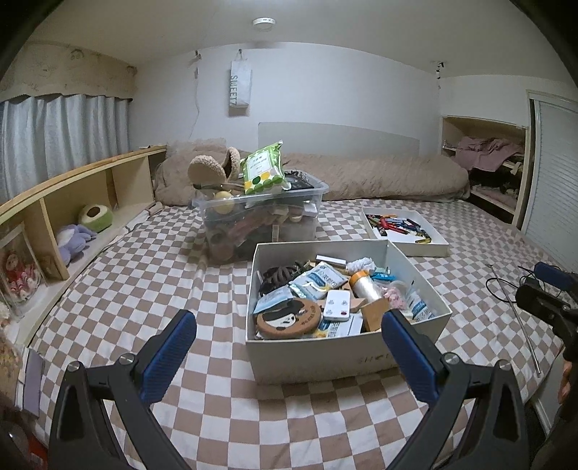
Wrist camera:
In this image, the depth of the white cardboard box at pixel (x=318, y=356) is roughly 26.1 centimetres.
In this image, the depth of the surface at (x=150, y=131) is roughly 108.5 centimetres.
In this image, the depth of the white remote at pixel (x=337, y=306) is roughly 32.8 centimetres.
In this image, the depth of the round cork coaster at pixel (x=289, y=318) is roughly 30.8 centimetres.
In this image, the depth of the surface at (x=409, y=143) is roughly 130.3 centimetres.
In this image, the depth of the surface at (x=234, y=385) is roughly 28.5 centimetres.
